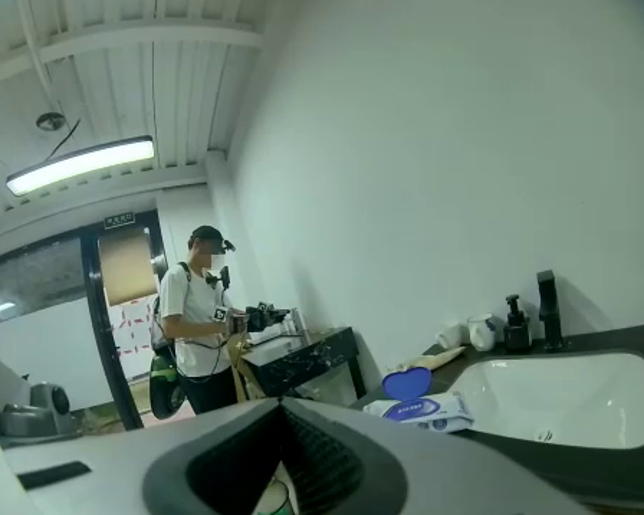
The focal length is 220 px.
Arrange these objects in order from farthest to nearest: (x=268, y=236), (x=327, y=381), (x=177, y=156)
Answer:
(x=177, y=156)
(x=268, y=236)
(x=327, y=381)

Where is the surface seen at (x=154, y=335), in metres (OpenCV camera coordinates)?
(-0.944, 0.423, 0.946)

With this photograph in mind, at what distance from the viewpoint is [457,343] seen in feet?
2.006

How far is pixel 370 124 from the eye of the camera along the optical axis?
786 millimetres

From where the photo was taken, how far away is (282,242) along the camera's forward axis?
1501mm

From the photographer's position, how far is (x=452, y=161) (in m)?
0.592

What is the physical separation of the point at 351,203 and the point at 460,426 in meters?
0.845

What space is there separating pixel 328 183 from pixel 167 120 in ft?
5.688

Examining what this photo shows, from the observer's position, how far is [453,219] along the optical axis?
0.627m

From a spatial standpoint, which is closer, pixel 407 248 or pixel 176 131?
pixel 407 248

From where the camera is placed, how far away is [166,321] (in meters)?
0.857

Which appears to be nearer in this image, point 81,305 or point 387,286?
point 387,286

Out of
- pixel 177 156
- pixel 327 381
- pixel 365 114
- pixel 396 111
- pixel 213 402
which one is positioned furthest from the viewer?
pixel 177 156

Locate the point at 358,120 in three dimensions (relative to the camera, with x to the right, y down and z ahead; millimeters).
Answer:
(156, -540, 820)

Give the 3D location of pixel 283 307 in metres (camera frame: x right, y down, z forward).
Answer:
(-0.293, 0.385, 1.641)

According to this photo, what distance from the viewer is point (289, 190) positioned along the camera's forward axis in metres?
1.317

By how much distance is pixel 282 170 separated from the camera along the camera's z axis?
1.338m

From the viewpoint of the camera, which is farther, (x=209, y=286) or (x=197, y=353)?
(x=209, y=286)

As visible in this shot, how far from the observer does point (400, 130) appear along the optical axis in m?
0.695

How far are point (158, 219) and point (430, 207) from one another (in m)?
2.407

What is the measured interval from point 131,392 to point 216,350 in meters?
1.622

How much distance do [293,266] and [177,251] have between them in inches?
54.50

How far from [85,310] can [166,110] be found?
2143 millimetres
